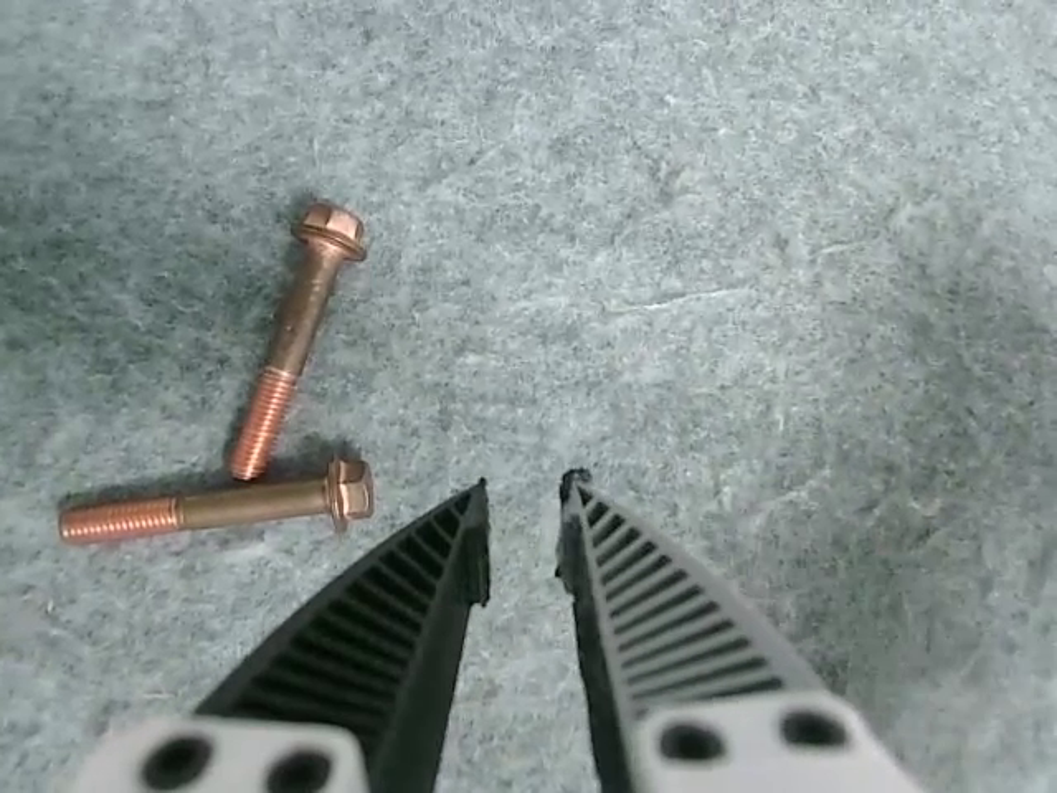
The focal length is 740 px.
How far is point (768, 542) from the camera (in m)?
0.222
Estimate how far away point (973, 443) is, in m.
0.239
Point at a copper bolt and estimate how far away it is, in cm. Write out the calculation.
Pixel: (332, 232)
Edges: (241, 429), (344, 211)
Size in the image = √((344 − 241)² + (429 − 211)²) = 241 px
Actual size ≈ 6.3 cm
Depth = focal length × actual size ÷ size in the image = 740 × 6.3 ÷ 241 = 19.3 cm
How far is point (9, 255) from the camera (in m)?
0.194
